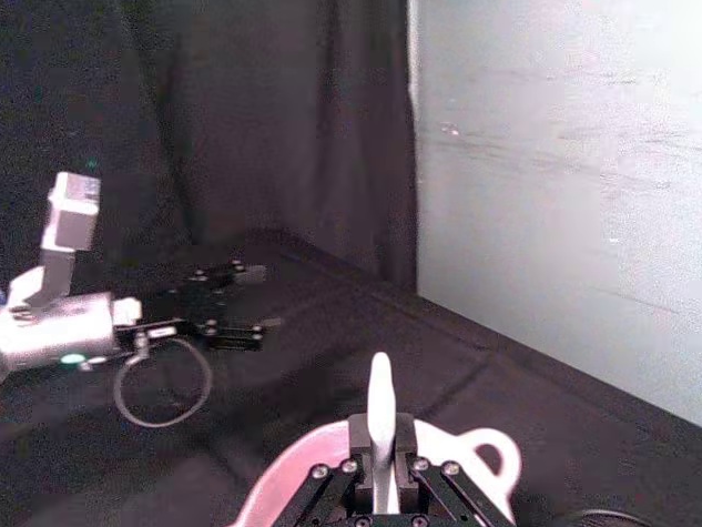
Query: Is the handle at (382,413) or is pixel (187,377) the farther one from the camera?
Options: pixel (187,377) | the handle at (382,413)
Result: pixel (187,377)
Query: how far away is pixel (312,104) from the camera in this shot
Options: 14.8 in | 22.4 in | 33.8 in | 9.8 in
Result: 33.8 in
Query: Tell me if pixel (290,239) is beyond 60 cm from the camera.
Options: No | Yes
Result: Yes
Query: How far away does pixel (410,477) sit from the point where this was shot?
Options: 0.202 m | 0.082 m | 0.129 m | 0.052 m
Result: 0.129 m
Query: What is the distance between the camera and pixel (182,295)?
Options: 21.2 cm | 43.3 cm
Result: 43.3 cm
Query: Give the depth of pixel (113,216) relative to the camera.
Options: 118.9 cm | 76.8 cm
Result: 76.8 cm
